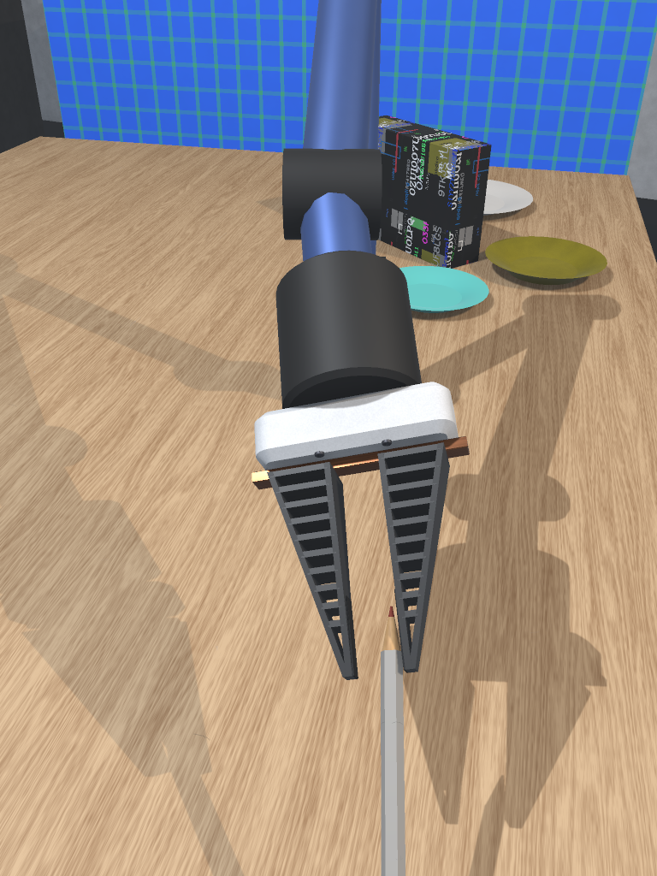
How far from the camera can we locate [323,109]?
19.23 inches

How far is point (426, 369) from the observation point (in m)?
0.83

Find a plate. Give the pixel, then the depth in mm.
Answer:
(546,259), 1082 mm

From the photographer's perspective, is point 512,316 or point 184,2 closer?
point 512,316

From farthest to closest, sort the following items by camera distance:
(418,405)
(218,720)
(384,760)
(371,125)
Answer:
1. (371,125)
2. (218,720)
3. (418,405)
4. (384,760)

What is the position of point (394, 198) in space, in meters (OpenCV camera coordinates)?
(0.091, -0.329, 1.095)

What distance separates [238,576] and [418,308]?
1.513 feet

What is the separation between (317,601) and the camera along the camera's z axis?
0.37m

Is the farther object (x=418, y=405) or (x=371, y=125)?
(x=371, y=125)

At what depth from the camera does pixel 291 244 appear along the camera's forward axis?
3.729ft

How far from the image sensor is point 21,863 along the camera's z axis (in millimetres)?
393

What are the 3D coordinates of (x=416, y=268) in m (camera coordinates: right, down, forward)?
(0.112, -0.217, 1.023)

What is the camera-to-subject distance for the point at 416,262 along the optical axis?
108.1cm

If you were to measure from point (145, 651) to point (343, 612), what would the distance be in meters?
0.19

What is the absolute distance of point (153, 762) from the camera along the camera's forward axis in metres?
0.44

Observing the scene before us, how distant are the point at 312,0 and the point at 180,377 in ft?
3.49

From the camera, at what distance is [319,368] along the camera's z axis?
0.39 meters

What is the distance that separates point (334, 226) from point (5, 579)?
0.34 m
